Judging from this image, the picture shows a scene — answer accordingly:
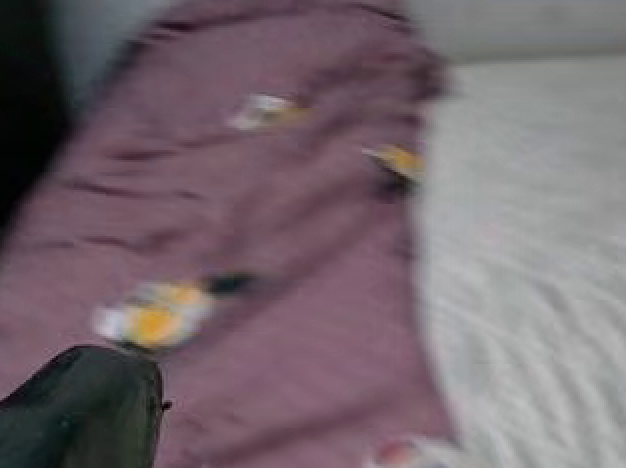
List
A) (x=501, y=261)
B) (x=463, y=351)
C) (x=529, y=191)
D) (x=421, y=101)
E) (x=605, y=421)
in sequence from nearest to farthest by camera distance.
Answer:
(x=605, y=421) → (x=463, y=351) → (x=501, y=261) → (x=529, y=191) → (x=421, y=101)

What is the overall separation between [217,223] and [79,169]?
25.2 centimetres

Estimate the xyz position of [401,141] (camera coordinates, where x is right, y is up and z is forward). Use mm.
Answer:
(101, 104, 942)

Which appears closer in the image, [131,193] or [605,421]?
[605,421]

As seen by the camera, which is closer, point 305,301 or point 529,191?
point 305,301

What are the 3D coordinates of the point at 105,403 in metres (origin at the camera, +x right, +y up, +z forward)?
(-0.021, -0.017, 0.082)

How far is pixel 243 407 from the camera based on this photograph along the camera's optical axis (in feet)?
1.82

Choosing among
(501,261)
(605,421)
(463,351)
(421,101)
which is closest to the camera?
(605,421)

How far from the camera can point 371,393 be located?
54.9 cm

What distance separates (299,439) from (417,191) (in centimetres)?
42.5

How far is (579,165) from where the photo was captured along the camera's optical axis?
2.987 ft

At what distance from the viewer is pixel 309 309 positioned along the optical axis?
658 millimetres

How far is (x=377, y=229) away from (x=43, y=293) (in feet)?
1.01

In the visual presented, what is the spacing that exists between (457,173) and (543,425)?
431mm

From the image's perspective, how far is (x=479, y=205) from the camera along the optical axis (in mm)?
846

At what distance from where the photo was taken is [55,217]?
87.5 centimetres

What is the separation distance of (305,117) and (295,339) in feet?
1.49

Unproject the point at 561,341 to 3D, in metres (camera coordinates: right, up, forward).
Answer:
(0.194, -0.083, 0.621)

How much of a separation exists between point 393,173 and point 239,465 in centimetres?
43.0

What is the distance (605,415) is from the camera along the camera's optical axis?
0.54 metres

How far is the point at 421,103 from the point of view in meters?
1.08

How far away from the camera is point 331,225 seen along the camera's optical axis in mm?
780

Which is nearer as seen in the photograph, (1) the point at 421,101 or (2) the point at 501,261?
(2) the point at 501,261
